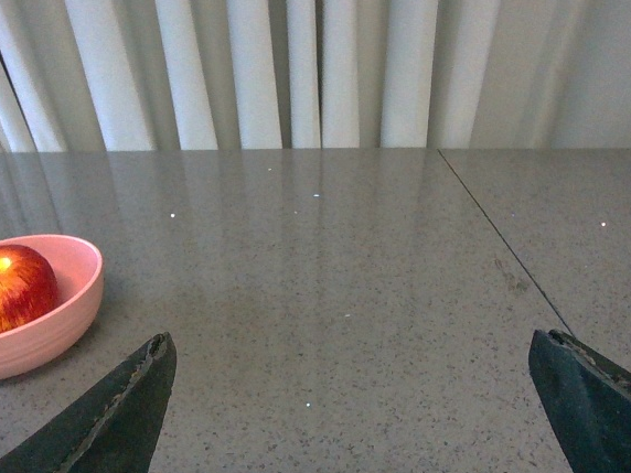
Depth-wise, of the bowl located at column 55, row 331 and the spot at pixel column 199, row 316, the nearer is the bowl located at column 55, row 331.
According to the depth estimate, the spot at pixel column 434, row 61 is 27 in from the camera.
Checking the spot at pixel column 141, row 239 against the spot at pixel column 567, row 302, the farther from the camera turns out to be the spot at pixel column 141, row 239.
